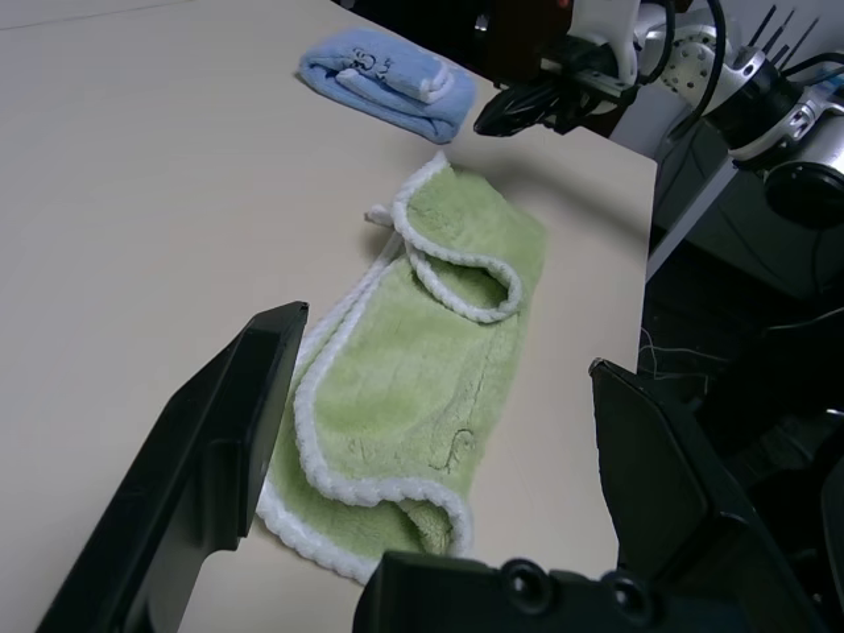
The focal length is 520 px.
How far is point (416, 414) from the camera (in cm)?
25.8
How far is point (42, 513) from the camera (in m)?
0.20
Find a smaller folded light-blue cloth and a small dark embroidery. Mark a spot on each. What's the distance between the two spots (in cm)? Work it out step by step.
Smaller folded light-blue cloth: pixel (385, 82), depth ≈ 49.8 cm
Small dark embroidery: pixel (455, 450), depth ≈ 24.2 cm
Offset in the image plane ≈ 29.2 cm
Depth offset = 49.8 − 24.2 = 25.6 cm
Straight-line distance = √(offset in the image plane² + depth offset²) = √(29.2² + 25.6²) = 38.8 cm
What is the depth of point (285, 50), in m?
0.56
